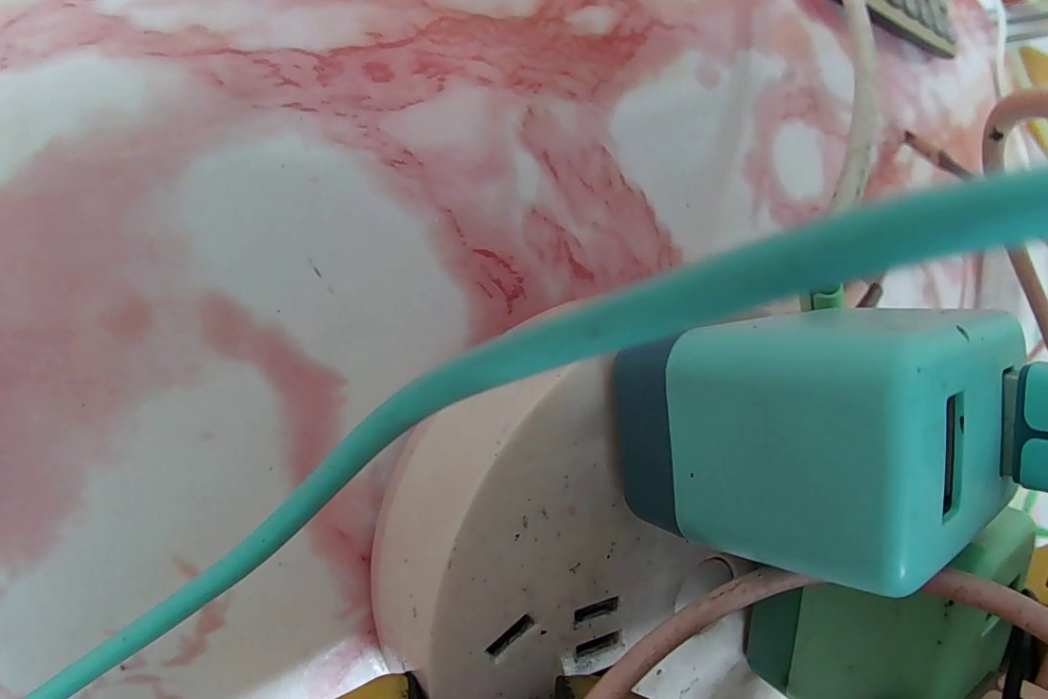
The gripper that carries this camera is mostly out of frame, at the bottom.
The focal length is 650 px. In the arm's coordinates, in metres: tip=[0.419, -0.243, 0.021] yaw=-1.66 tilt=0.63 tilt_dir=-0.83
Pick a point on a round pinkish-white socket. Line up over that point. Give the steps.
Round pinkish-white socket: pixel (505, 543)
Spot straight below the gripper: (452, 682)
Error right in the image ≈ 0.003 m
Error up in the image ≈ 0.025 m
Image right, in the arm's axes = (cos(yaw), sin(yaw)) = (cos(-1.66), sin(-1.66)) = (-0.089, -0.996)
Image up, in the arm's axes = (-sin(yaw), cos(yaw)) = (0.996, -0.089)
Move = error right * image right + error up * image up = 0.003 * (-0.089, -0.996) + 0.025 * (0.996, -0.089) = (0.025, -0.005) m
New position = tip + move = (0.419, -0.243) + (0.025, -0.005) = (0.444, -0.248) m
Distance to move = sqrt(0.025^2 + (-0.005)^2) = 0.025 m
Lined up before the move (within 0.02 m)? 0.025 >= 0.02, so no
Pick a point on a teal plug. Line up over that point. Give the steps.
Teal plug: pixel (810, 447)
Spot straight below the gripper: (452, 682)
Error right in the image ≈ 0.018 m
Error up in the image ≈ 0.040 m
Image right, in the arm's axes = (cos(yaw), sin(yaw)) = (cos(-1.66), sin(-1.66)) = (-0.089, -0.996)
Image up, in the arm's axes = (-sin(yaw), cos(yaw)) = (0.996, -0.089)
Move = error right * image right + error up * image up = 0.018 * (-0.089, -0.996) + 0.040 * (0.996, -0.089) = (0.038, -0.021) m
New position = tip + move = (0.419, -0.243) + (0.038, -0.021) = (0.457, -0.264) m
Distance to move = sqrt(0.038^2 + (-0.021)^2) = 0.043 m
Lined up before the move (within 0.02 m)? 0.043 >= 0.02, so no
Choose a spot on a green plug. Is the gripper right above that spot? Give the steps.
Green plug: pixel (886, 647)
Spot straight below the gripper: (452, 682)
Error right in the image ≈ 0.044 m
Error up in the image ≈ 0.009 m
Image right, in the arm's axes = (cos(yaw), sin(yaw)) = (cos(-1.66), sin(-1.66)) = (-0.089, -0.996)
Image up, in the arm's axes = (-sin(yaw), cos(yaw)) = (0.996, -0.089)
Move = error right * image right + error up * image up = 0.044 * (-0.089, -0.996) + 0.009 * (0.996, -0.089) = (0.005, -0.045) m
New position = tip + move = (0.419, -0.243) + (0.005, -0.045) = (0.424, -0.288) m
Distance to move = sqrt(0.005^2 + (-0.045)^2) = 0.045 m
Lined up (within 0.02 m)? 0.045 >= 0.02, so no
